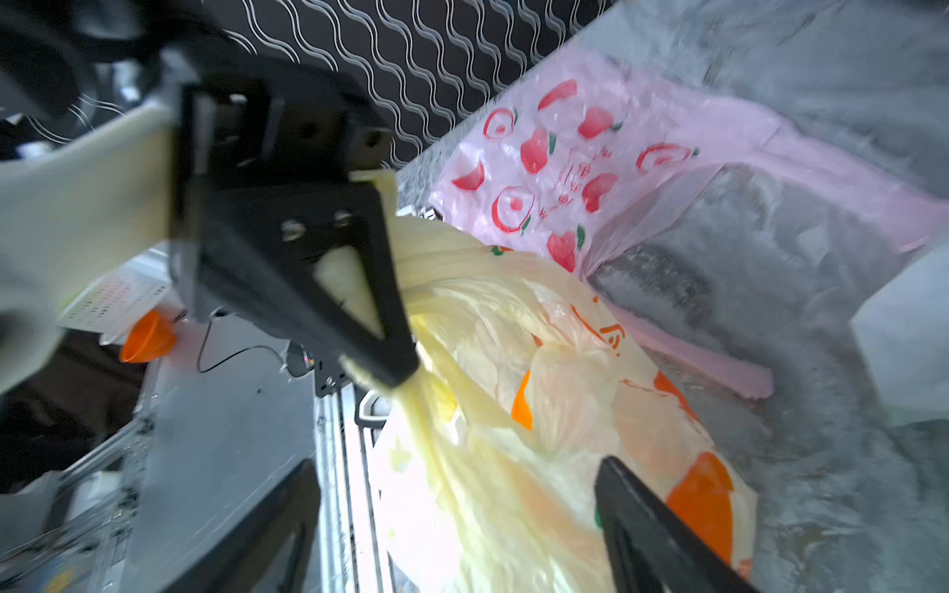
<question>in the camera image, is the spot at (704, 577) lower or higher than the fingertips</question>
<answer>lower</answer>
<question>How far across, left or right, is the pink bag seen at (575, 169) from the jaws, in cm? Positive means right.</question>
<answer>+14.3</answer>
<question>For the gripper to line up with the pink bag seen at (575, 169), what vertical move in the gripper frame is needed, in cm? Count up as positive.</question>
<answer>+2.8</answer>
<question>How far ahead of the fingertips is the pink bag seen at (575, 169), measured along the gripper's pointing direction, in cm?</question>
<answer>38.1</answer>
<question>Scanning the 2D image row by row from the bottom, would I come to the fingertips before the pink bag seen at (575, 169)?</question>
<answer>yes</answer>
